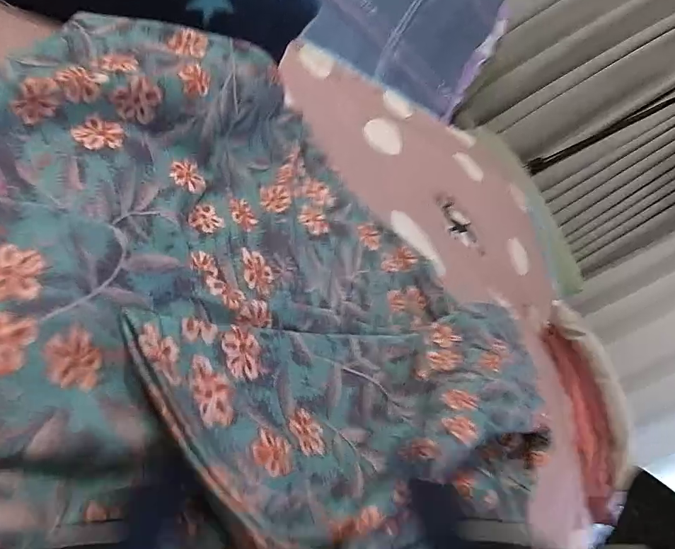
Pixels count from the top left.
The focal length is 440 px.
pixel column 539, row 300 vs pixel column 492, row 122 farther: Pixel column 492, row 122
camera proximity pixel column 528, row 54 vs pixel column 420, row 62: Pixel column 420, row 62
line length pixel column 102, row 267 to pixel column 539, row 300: 75.1cm
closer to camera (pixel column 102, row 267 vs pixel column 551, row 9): Pixel column 102, row 267
